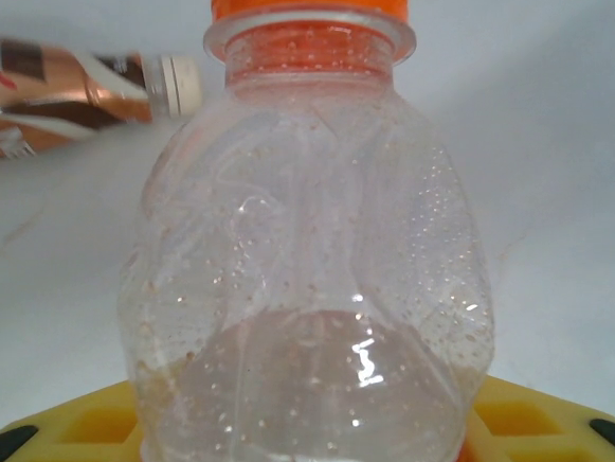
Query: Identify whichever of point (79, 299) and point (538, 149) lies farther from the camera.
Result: point (538, 149)
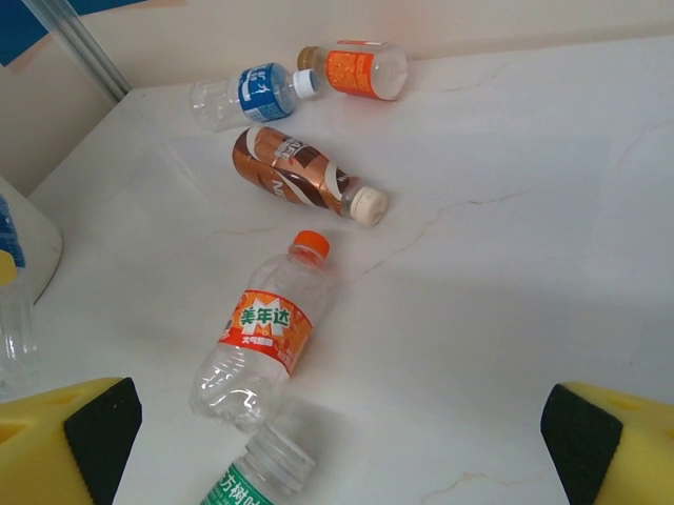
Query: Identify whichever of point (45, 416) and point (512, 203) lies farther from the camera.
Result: point (512, 203)
